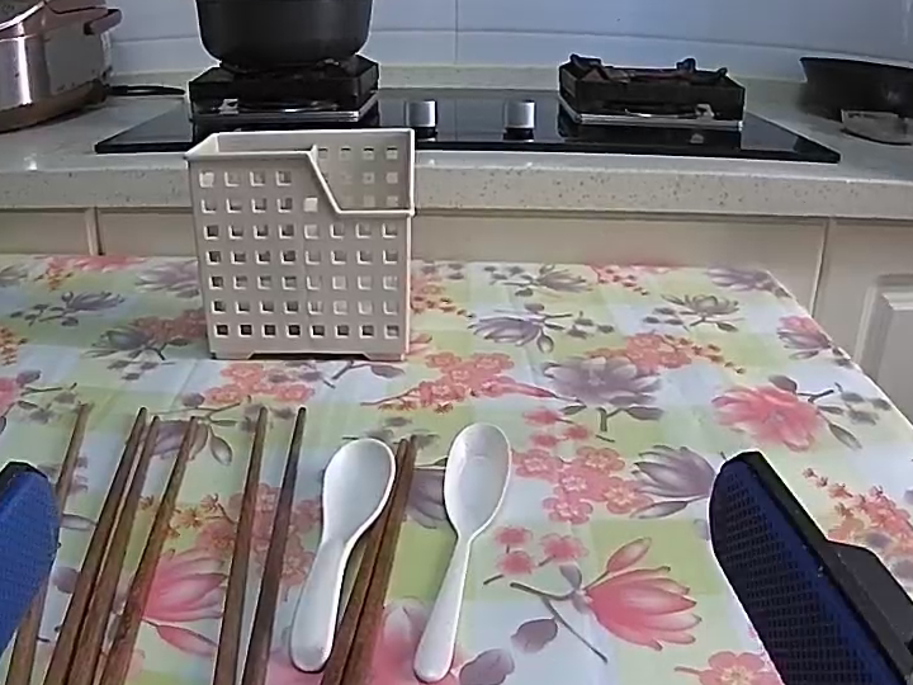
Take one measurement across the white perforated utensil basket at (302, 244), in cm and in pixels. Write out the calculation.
True size ~ 14.4 cm
Edge pixels: (194, 244), (411, 244)
Size in pixels = 411 - 194 = 217 px
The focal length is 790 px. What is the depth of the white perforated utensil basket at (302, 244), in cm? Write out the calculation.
Depth = focal length * true size / size in pixels = 790 * 14.4 / 217 = 52.4 cm
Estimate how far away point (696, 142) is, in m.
0.799
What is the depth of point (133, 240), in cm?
75.7
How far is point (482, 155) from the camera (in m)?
0.734
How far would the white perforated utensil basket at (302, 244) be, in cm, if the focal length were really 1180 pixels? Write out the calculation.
Depth = focal length * true size / size in pixels = 1180 * 14.4 / 217 = 78.3 cm
